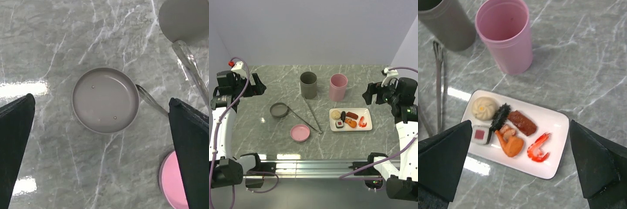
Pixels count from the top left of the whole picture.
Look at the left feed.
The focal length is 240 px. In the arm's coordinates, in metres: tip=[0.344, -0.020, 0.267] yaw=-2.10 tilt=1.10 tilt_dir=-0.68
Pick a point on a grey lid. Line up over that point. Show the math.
Grey lid: pixel (104, 100)
Spot straight below the gripper: (63, 114)
Error right in the image ≈ 0.070 m
Error up in the image ≈ 0.026 m
Image right, in the arm's axes = (cos(yaw), sin(yaw)) = (cos(-2.10), sin(-2.10)) = (-0.505, -0.863)
Image up, in the arm's axes = (-sin(yaw), cos(yaw)) = (0.863, -0.505)
Move = error right × image right + error up × image up = 0.070 × (-0.505, -0.863) + 0.026 × (0.863, -0.505) = (-0.013, -0.074) m
Goal = tip + move = (0.344, -0.020) + (-0.013, -0.074) = (0.331, -0.094) m
Distance to move = √((-0.013)² + (-0.074)²) = 0.075 m
Already lined up (within 0.02 m)? 0.075 ≥ 0.02, so no
